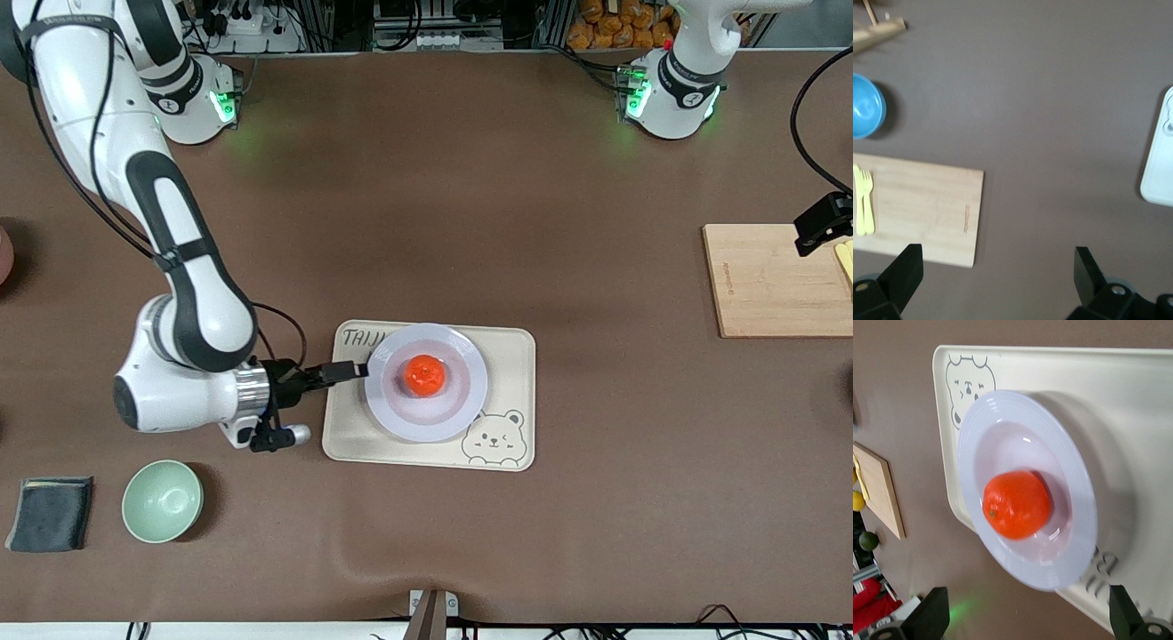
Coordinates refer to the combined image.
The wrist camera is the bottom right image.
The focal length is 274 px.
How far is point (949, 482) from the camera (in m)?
0.463
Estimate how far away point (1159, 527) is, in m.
0.226
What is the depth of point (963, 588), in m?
0.590
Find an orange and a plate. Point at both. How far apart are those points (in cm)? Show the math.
Orange: at (1018, 504), depth ≈ 27.6 cm
Plate: at (1067, 457), depth ≈ 22.9 cm
Offset in the image plane ≈ 6.2 cm
Depth offset = 27.6 - 22.9 = 4.7 cm
Straight-line distance = √(offset in the image plane² + depth offset²) = √(6.2² + 4.7²) = 7.8 cm
